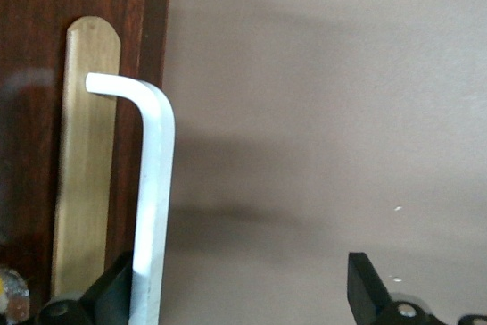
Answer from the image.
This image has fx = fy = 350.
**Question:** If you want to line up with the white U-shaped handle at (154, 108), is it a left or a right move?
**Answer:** Left.

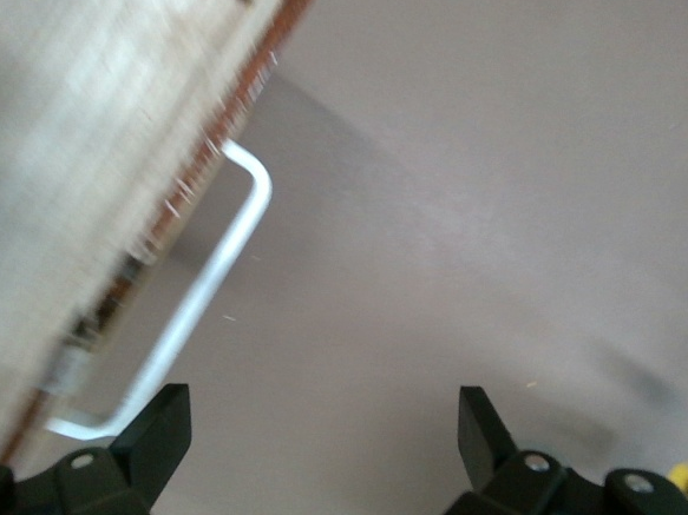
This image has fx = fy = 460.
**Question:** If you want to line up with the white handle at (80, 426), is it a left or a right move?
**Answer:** Left.

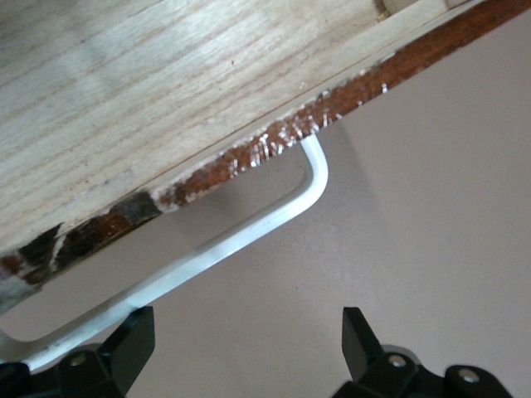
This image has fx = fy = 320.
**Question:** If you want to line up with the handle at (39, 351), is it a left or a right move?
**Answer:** Left.

